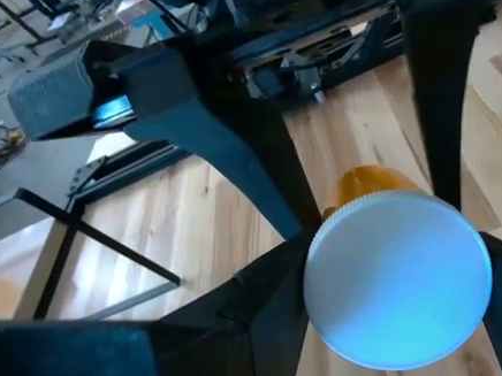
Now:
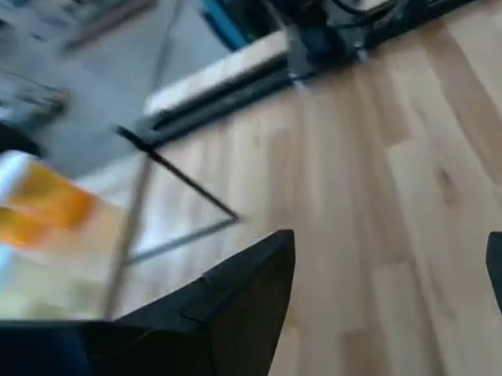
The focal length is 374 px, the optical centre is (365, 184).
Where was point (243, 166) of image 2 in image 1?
[190, 219]
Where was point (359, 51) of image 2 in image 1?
[316, 92]
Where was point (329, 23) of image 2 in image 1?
[284, 64]
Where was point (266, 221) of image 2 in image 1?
[211, 281]
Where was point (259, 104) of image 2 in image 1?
hidden
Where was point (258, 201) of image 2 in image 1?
[204, 259]
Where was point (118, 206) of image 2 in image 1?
[14, 286]
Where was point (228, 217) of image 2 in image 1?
[170, 279]
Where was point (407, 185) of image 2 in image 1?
hidden
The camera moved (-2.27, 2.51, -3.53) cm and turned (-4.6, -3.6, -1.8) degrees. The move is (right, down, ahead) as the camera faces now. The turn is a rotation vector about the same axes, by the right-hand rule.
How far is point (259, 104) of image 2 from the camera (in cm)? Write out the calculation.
Match in image 1: hidden, so can't triangulate
Depth by eye ≈ 58.7 cm
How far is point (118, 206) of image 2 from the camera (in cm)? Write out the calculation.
Match in image 1: (14, 286)
Lens distortion: small
Without the rotation = (14, 286) rotated by (4.6, 3.6, 1.8) degrees = (59, 240)
Parallax in x = 59 - 118 = -59 px
Pixels from centre = 59 - 365 = -306 px
Depth = (focal length * move right - pixels from centre * move ahead) / parallax = (374 * (-2.27) - (-306) * (-3.53)) / (-59) = (-848.98 - 1080.18) / (-59) = -1929.16 / (-59) = 32.7 cm
